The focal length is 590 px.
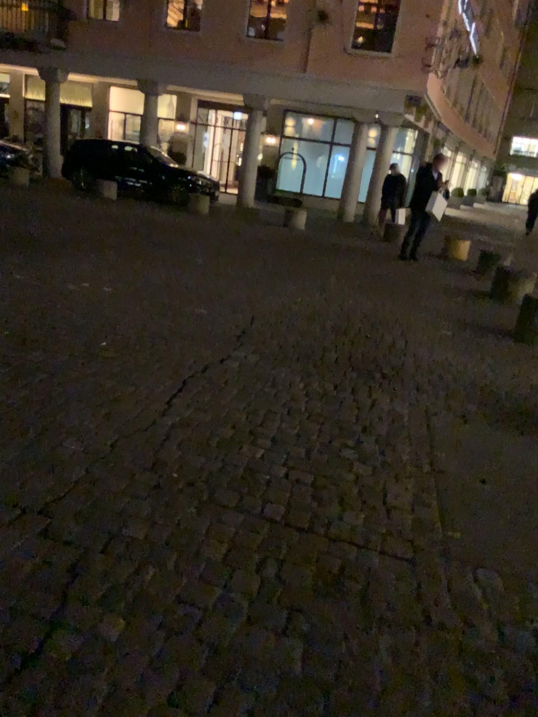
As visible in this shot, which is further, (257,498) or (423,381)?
(423,381)

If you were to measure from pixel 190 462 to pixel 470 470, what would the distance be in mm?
1297

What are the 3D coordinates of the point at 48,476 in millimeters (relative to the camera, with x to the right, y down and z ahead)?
(-795, 453, 2131)

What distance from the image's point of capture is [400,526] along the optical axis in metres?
2.18

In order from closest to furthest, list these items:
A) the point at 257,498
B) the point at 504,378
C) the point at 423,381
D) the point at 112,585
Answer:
the point at 112,585 < the point at 257,498 < the point at 423,381 < the point at 504,378

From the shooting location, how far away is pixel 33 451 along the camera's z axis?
7.47 feet

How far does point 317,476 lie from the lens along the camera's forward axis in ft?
8.02

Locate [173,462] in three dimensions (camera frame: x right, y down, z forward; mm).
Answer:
(-378, 447, 2369)

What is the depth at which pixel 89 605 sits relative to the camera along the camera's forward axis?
157cm

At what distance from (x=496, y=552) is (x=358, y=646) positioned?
2.59ft

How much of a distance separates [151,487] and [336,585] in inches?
29.9

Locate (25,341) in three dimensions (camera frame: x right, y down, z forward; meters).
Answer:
(-1.40, -0.05, 3.41)

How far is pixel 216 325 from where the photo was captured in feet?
14.3

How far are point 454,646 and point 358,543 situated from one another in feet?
1.56

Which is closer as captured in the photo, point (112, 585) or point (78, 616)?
point (78, 616)

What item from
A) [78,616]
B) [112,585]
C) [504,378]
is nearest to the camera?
[78,616]

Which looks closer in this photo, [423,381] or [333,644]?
[333,644]

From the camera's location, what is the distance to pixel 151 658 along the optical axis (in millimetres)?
1448

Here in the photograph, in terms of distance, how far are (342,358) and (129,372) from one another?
1511mm

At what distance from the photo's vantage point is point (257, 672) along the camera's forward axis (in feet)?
4.75

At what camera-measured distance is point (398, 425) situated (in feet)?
10.1

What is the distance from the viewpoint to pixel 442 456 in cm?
282

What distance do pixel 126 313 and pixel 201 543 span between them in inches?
105
